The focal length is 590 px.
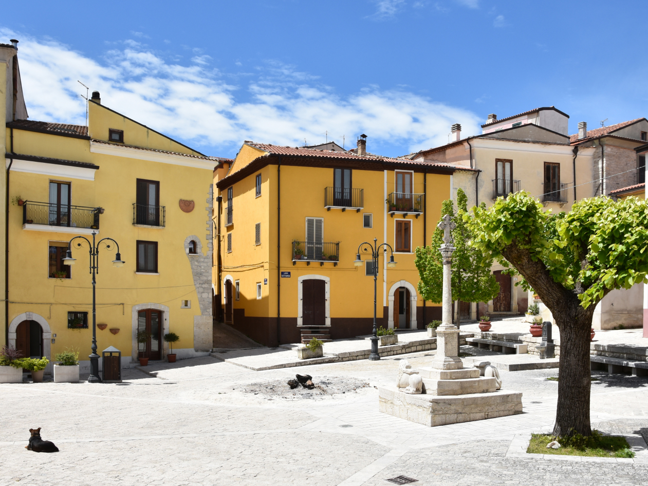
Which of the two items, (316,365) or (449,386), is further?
(316,365)

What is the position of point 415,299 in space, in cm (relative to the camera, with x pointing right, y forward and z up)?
(491, 3163, -303)

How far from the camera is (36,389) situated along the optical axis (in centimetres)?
1775

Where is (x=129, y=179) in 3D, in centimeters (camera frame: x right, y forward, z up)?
(-851, 2603, 280)

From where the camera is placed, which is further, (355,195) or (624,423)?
(355,195)

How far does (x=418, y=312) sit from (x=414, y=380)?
19703mm

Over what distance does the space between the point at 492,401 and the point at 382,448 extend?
10.5 ft

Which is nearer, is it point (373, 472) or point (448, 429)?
point (373, 472)

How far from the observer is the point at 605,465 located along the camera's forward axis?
8.48m

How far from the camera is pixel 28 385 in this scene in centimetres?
1874

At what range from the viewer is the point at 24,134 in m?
23.7

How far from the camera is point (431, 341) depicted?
1024 inches

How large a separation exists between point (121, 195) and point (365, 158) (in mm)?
12381

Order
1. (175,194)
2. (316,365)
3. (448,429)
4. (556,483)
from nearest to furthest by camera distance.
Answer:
(556,483), (448,429), (316,365), (175,194)

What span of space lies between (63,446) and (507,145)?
30.0 m

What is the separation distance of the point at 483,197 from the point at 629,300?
31.6 ft

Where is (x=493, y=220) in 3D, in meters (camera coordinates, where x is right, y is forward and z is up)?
(2.79, 9.77, 0.37)

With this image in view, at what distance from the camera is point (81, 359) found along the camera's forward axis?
79.5 feet

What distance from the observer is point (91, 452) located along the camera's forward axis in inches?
380

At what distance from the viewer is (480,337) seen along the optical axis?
25219 mm

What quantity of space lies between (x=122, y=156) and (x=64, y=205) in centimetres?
327

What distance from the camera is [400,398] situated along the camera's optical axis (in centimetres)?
1233

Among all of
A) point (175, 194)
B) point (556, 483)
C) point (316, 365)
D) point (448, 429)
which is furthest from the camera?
point (175, 194)
